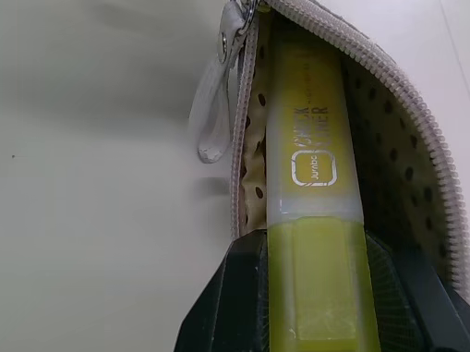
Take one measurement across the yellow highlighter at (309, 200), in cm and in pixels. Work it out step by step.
Real size ≈ 2.5 cm
Edges: (267, 201), (360, 199)
Apparent size = √((360 − 267)² + (201 − 199)²) = 93 px
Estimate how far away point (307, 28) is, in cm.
9.7
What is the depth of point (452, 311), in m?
0.064
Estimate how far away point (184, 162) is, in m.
0.164
